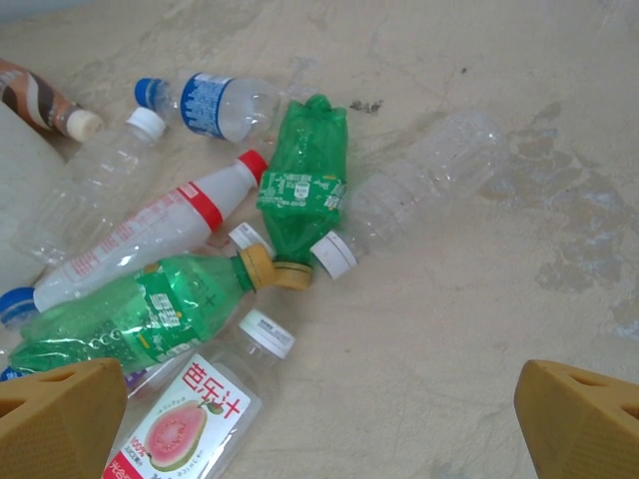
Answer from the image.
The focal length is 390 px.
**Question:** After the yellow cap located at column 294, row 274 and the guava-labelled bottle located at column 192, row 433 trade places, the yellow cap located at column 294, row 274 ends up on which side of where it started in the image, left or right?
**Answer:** left

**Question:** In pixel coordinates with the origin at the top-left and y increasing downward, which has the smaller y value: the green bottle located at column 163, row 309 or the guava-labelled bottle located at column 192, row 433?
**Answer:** the green bottle

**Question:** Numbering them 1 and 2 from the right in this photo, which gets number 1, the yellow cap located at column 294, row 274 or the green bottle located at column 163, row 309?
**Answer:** the yellow cap

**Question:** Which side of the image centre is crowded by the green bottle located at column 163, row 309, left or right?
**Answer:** left

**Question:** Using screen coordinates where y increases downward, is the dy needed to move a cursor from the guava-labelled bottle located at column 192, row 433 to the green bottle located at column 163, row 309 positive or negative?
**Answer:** negative

